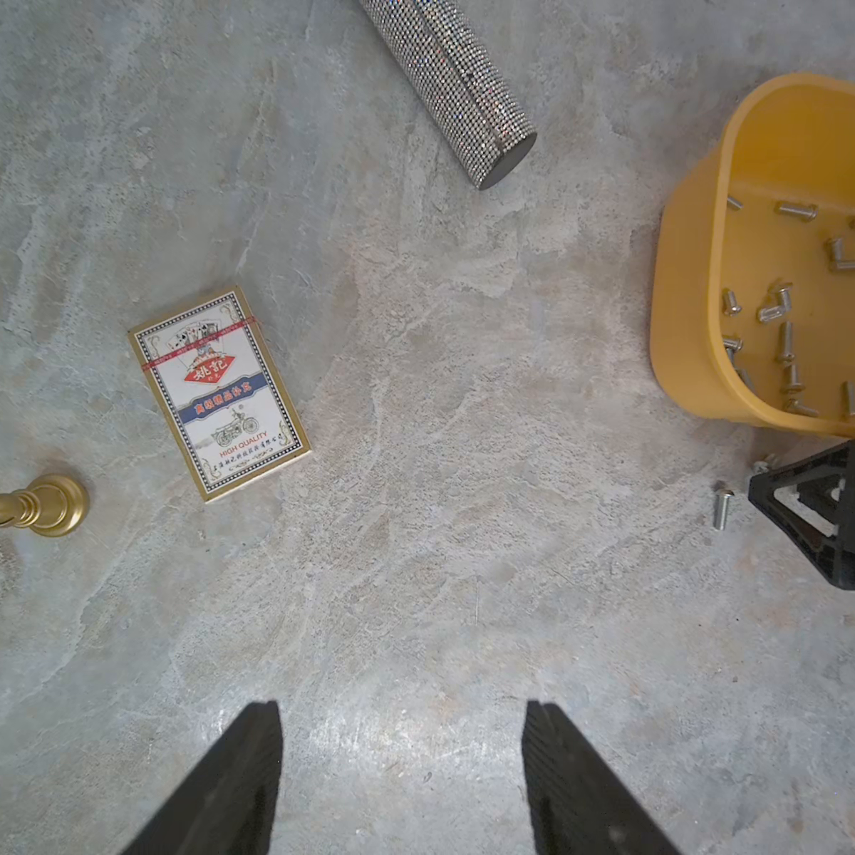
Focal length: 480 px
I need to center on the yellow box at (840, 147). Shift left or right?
right
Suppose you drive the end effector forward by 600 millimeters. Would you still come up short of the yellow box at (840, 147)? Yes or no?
no
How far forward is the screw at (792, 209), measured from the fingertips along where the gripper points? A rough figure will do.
26 centimeters
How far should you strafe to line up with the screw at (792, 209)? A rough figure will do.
23 centimeters to the right
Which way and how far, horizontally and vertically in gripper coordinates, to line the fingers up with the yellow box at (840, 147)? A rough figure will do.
24 centimeters to the right, 11 centimeters up
